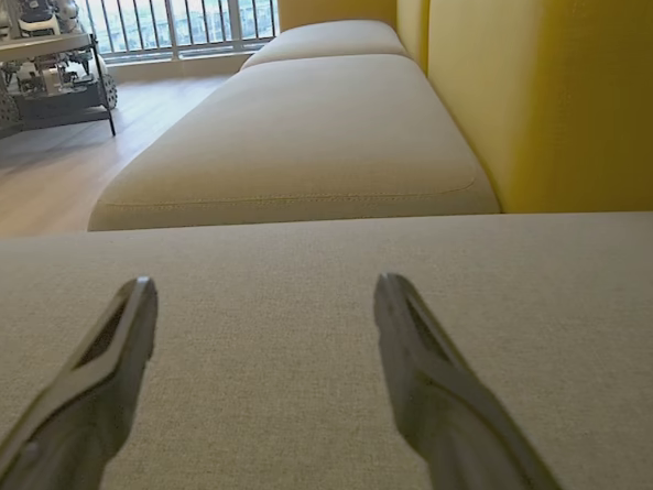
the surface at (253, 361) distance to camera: 0.3 m
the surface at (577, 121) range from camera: 0.6 m
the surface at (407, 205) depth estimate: 0.7 m
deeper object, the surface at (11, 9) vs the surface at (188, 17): the surface at (188, 17)
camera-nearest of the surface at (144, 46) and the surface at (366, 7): the surface at (366, 7)
